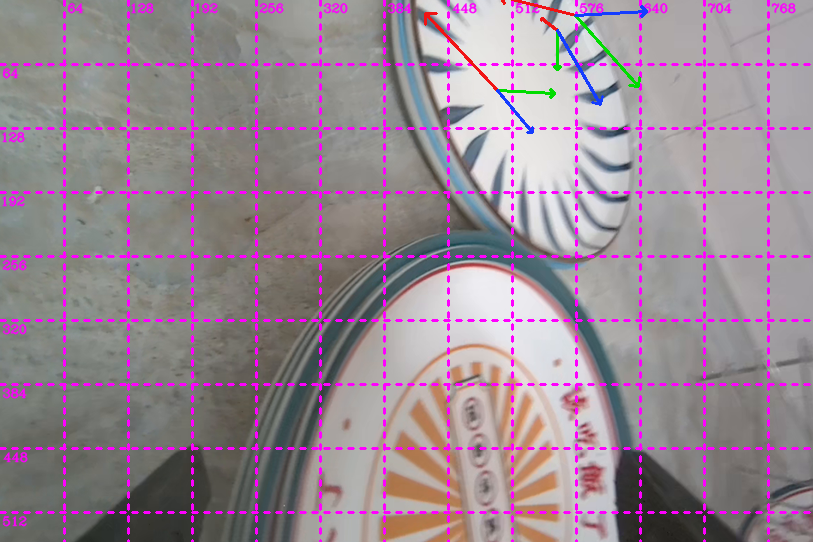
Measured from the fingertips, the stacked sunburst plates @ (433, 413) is 8 centimetres away.
